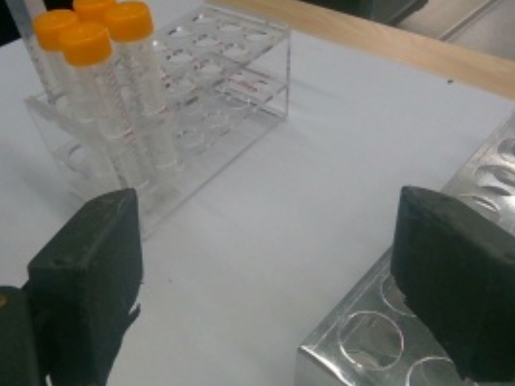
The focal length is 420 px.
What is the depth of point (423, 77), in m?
0.354
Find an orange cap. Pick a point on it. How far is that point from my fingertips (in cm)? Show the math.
Where the fingertips would meet: pixel (270, 245), depth ≈ 11.2 cm
Orange cap: pixel (129, 22), depth ≈ 18.8 cm
Ahead = object depth - fingertip depth = 18.8 - 11.2 = 7.6 cm
Right of the fingertips ≈ -5.8 cm
Down from the fingertips ≈ -9.6 cm
Straight-line distance = √(ahead² + right² + down²) = √(7.6² + (-5.8)² + (-9.6)²) = 13.5 cm
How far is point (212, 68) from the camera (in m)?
0.256
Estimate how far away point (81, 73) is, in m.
0.187
